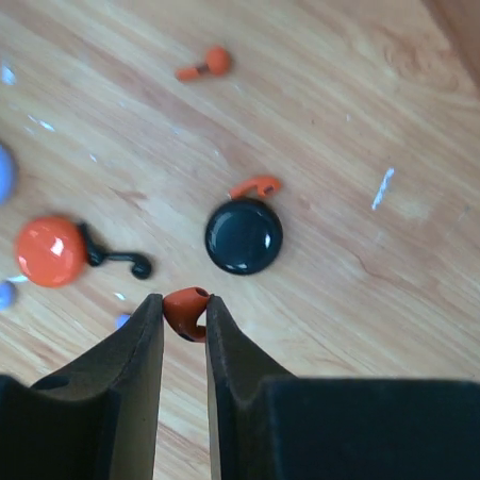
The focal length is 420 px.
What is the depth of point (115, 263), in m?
0.289
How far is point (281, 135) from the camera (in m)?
0.255
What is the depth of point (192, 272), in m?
0.282
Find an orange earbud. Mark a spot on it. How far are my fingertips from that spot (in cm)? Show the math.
Where the fingertips would meet: pixel (185, 307), depth ~ 14.9 cm
Orange earbud: pixel (217, 64), depth ~ 24.1 cm
Forward = object depth - fingertip depth = 24.1 - 14.9 = 9.2 cm
Right of the fingertips ~ 1.5 cm
Down from the fingertips ~ -13.0 cm
Total distance = sqrt(forward**2 + right**2 + down**2) = sqrt(9.2**2 + 1.5**2 + (-13.0)**2) = 16.0 cm
